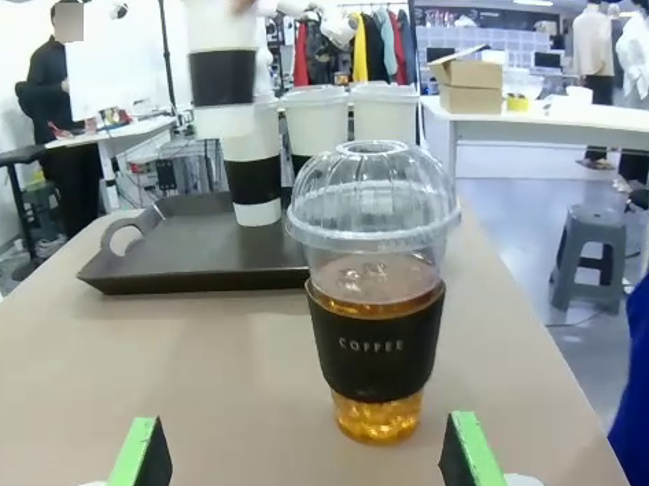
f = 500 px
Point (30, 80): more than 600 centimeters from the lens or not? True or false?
False.
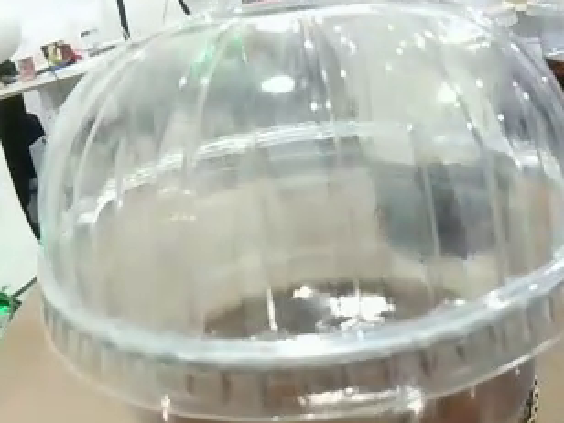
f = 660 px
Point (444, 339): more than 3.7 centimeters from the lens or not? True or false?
True.
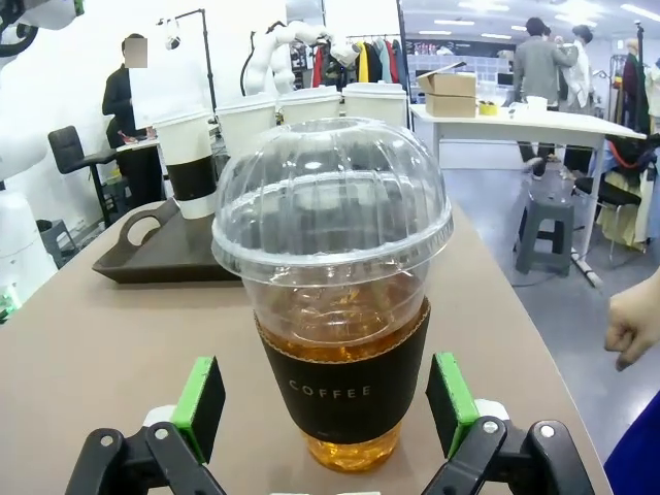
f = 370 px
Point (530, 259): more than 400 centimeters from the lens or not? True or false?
False.
